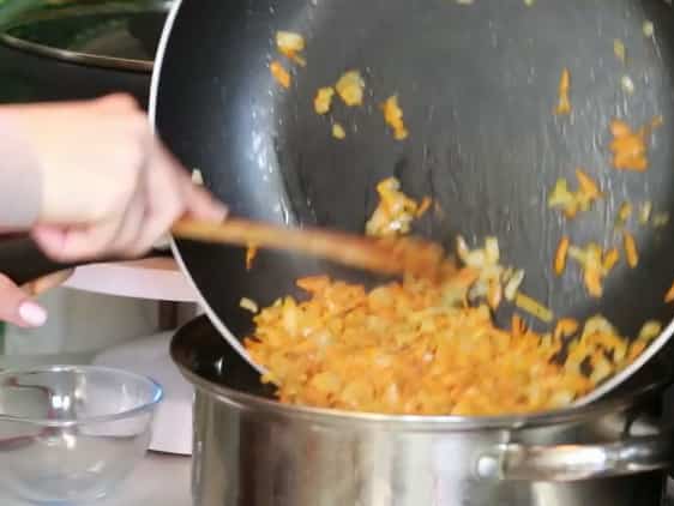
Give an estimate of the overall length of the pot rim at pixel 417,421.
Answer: 0.205 m
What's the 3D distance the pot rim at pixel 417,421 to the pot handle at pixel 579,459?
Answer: 0.069 m
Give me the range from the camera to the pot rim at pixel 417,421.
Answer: 0.744 m
